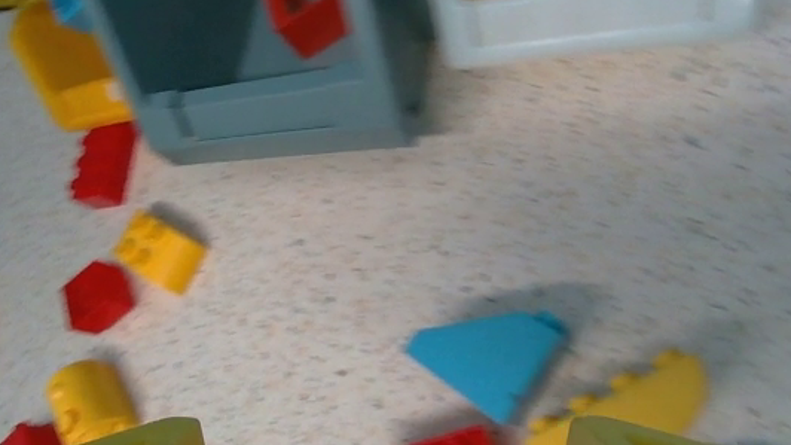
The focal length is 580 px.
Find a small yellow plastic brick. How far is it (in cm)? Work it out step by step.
Location: (162, 255)
Edge pixels: (146, 277), (173, 229)
Apparent size = √((173 − 146)² + (277 − 229)²) = 55 px
True size ≈ 3.1 cm
Depth = focal length × true size ÷ apparent size = 580 × 3.1 ÷ 55 = 32.7 cm
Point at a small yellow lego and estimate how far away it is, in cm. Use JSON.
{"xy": [91, 402], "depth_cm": 30.8}
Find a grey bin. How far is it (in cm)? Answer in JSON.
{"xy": [219, 90], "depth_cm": 28.8}
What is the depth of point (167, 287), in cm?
32.8
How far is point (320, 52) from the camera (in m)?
0.342
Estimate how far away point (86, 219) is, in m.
0.399
